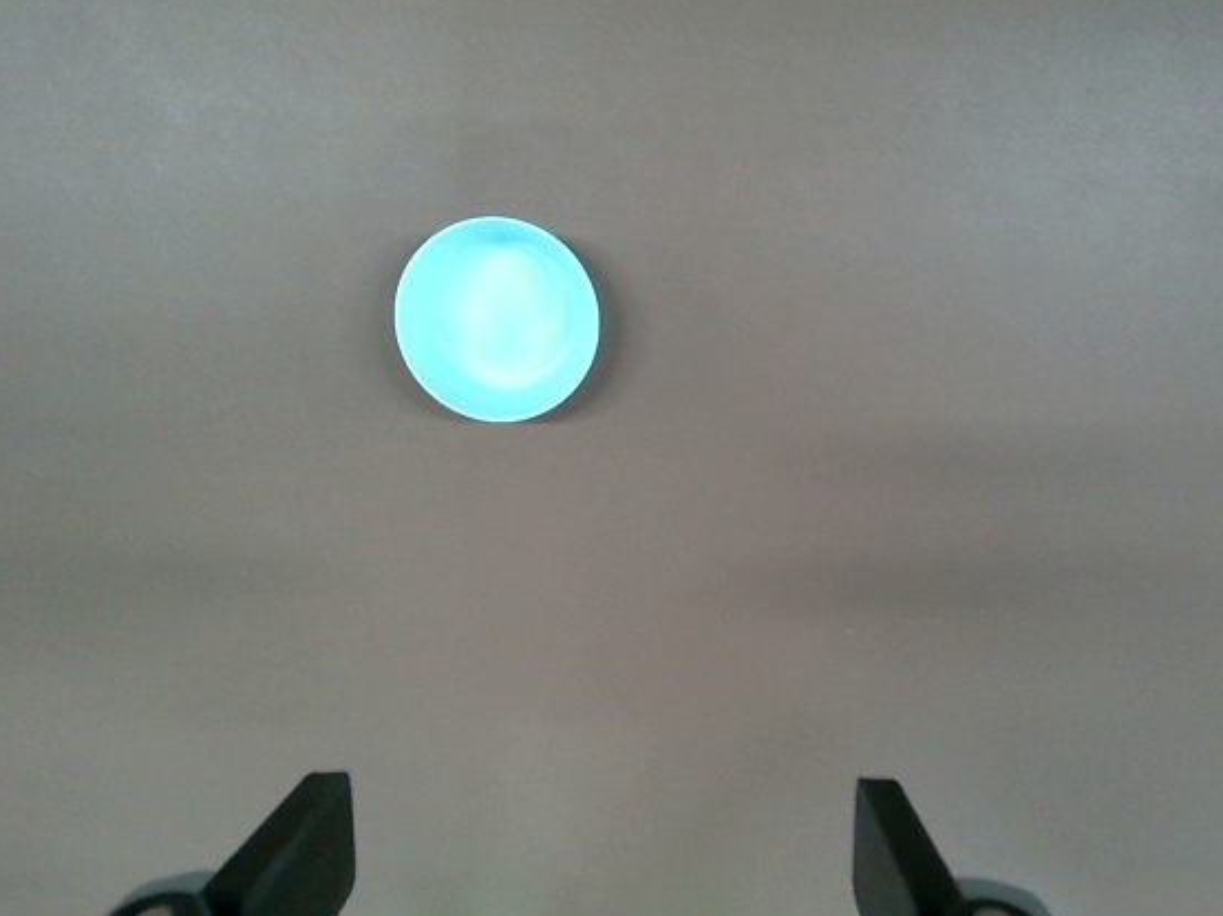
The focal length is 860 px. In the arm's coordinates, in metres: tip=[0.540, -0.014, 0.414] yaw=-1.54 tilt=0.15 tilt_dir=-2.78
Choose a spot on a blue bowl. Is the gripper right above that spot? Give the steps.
Blue bowl: pixel (497, 305)
Spot straight below the gripper: (614, 420)
Offset right in the picture ≈ -0.073 m
Offset up in the picture ≈ 0.075 m
Picture right, in the arm's axes = (cos(yaw), sin(yaw)) = (cos(-1.54), sin(-1.54)) = (0.031, -1.000)
Picture up, in the arm's axes = (-sin(yaw), cos(yaw)) = (1.000, 0.031)
Move = offset right × picture right + offset up × picture up = -0.073 × (0.031, -1.000) + 0.075 × (1.000, 0.031) = (0.073, 0.075) m
New position = tip + move = (0.540, -0.014) + (0.073, 0.075) = (0.613, 0.061) m
Length of the move = √(0.073² + 0.075²) = 0.105 m
Lined up (within 0.02 m)? 0.105 ≥ 0.02, so no
